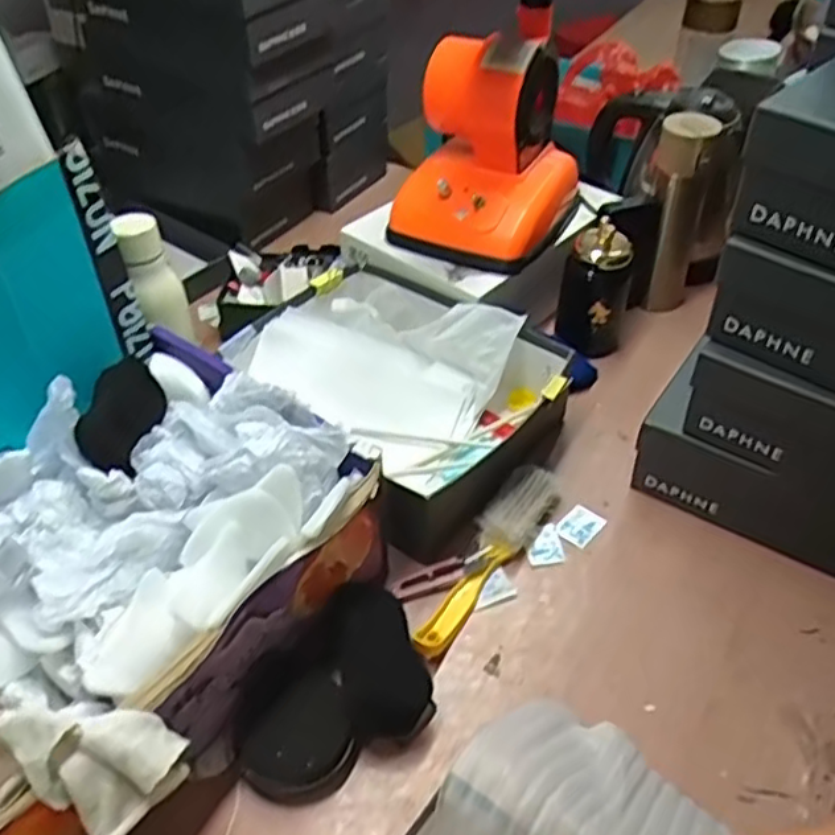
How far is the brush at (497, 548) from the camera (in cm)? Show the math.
Edges: (550, 472), (415, 645)
Real size across the line of sight ≈ 20.3 cm
Size in pixels = sqrt((550 - 415)^2 + (645 - 472)^2) = 219 px
Focal length ≈ 800 px
Distance from the camera = focal length * real size / size in pixels = 800 * 20.3 / 219 = 74.2 cm
